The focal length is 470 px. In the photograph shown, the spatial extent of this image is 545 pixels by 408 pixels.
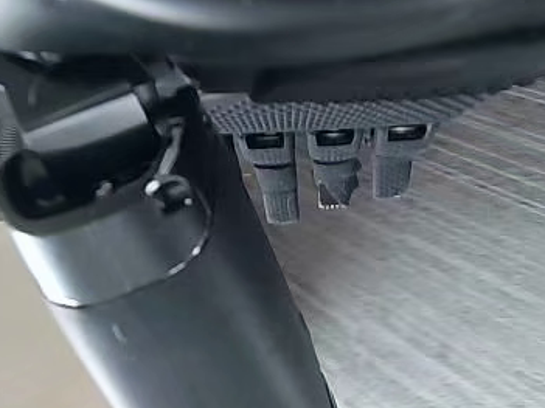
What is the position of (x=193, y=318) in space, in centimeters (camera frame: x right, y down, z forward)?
(-1.3, 1.9, 7.5)

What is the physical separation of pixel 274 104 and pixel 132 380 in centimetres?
5.3

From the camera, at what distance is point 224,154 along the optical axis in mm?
78

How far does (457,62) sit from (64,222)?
5.7 cm

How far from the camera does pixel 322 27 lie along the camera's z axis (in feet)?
0.192

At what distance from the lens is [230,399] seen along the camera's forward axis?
0.083 metres

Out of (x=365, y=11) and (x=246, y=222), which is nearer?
(x=365, y=11)

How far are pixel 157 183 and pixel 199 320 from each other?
25 mm

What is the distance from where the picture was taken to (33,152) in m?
0.070

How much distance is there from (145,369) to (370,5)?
64 mm

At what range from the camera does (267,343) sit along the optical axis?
0.285ft

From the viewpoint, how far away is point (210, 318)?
7.7 cm

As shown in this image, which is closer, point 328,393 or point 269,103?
point 269,103

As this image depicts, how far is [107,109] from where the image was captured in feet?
0.218

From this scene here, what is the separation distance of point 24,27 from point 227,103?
2.9 cm

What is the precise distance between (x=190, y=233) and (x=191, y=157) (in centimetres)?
1.1

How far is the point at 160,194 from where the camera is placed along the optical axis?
0.214ft

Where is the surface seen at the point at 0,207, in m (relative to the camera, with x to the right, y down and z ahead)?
(-0.041, 0.001, 0.071)

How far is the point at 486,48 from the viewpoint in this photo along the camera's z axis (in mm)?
62

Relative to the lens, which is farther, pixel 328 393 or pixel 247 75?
pixel 328 393

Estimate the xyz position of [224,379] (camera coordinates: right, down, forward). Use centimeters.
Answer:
(-0.9, 3.2, 8.1)
